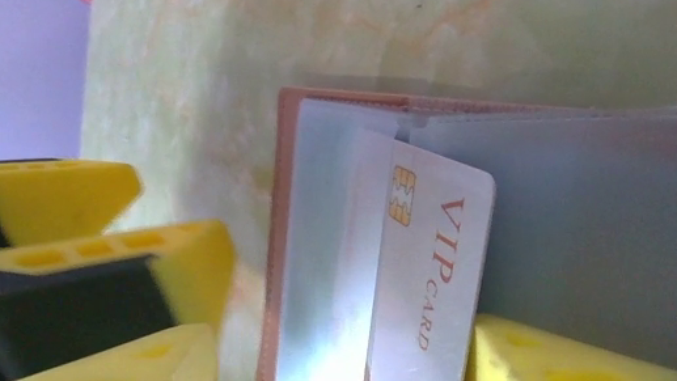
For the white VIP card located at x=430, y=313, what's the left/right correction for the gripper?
17 mm to the right.
